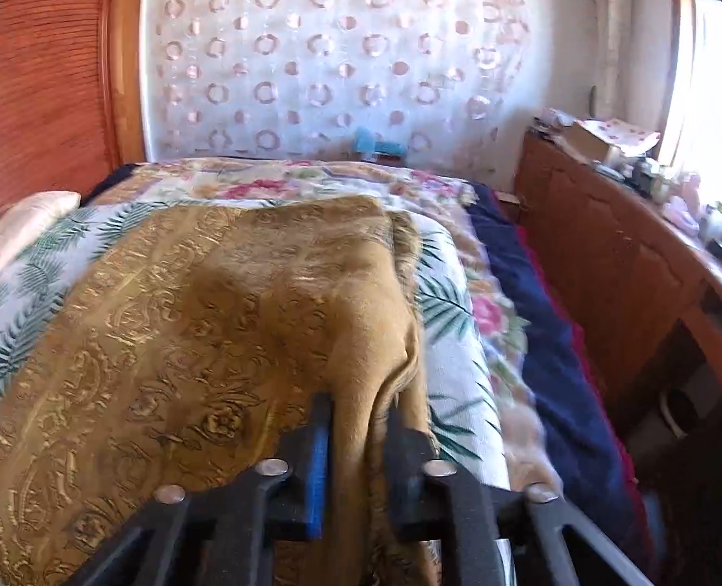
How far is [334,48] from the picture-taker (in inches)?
57.14

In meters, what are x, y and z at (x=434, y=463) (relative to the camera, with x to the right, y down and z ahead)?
(0.018, 0.040, 0.074)

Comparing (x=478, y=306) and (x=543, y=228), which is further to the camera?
(x=543, y=228)

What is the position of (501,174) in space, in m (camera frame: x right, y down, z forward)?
(0.819, -0.705, 1.821)

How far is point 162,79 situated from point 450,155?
173.5cm

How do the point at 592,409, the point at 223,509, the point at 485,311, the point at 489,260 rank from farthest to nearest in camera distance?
the point at 489,260 > the point at 485,311 > the point at 592,409 > the point at 223,509

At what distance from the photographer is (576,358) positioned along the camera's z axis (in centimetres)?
62.4

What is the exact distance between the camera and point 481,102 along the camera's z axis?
157.1cm

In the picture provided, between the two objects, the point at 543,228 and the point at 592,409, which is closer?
the point at 592,409

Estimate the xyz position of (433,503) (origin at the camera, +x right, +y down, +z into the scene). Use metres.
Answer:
(0.016, 0.046, 0.065)

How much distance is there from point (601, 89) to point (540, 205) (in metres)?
0.778

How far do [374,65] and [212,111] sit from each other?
929 mm

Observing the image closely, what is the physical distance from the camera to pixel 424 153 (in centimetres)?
178.6

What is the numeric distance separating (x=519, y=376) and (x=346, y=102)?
5.332 feet

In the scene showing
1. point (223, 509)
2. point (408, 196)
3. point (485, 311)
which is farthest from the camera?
point (408, 196)

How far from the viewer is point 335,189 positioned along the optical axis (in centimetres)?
111.6

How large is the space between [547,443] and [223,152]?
204.1 centimetres

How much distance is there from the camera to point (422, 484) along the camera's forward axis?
0.227 feet

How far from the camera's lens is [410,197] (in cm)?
113.3

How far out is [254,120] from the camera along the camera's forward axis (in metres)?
1.691

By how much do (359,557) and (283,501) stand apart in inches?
1.33

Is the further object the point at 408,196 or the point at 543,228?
the point at 543,228

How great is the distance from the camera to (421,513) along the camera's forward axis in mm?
62
